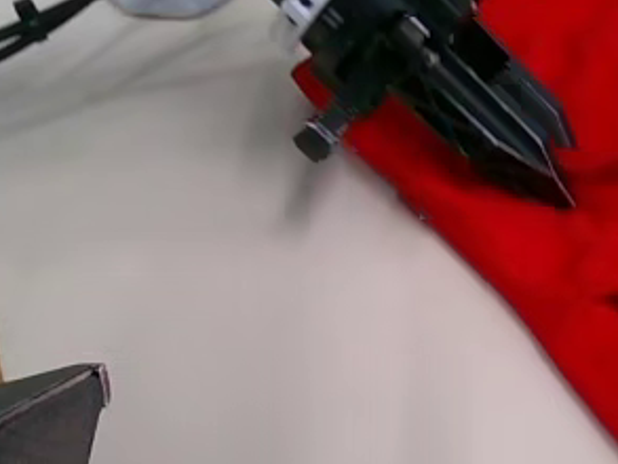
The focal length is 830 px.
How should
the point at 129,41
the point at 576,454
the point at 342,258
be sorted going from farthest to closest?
the point at 129,41 → the point at 342,258 → the point at 576,454

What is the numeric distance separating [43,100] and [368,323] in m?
0.19

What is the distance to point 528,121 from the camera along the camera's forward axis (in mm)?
281

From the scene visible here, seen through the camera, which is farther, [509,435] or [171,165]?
[171,165]

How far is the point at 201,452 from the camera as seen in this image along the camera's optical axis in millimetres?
228

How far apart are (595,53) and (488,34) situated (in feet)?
0.24

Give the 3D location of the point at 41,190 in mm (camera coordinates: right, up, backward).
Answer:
(-100, 15, -321)

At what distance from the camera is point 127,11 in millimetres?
399

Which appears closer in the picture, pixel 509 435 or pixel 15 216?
pixel 509 435

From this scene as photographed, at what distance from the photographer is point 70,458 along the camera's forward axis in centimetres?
8.9

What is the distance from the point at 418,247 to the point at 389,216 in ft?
0.06

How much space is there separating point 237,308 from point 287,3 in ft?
0.31

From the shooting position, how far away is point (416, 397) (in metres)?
0.23

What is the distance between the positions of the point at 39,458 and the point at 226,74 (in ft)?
0.96

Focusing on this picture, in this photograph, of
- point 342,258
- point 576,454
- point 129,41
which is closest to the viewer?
point 576,454

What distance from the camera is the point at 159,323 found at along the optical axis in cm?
26.5

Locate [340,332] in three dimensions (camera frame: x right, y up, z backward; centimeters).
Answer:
(1.0, -3.1, -25.3)

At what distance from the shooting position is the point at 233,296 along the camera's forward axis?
27.0 cm

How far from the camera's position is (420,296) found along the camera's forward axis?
0.849ft

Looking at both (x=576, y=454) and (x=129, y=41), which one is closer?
(x=576, y=454)

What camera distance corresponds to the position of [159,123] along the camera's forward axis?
343 mm

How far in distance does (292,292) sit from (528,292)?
0.07m

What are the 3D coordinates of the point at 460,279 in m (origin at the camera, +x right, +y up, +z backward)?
(0.048, -0.015, -0.261)
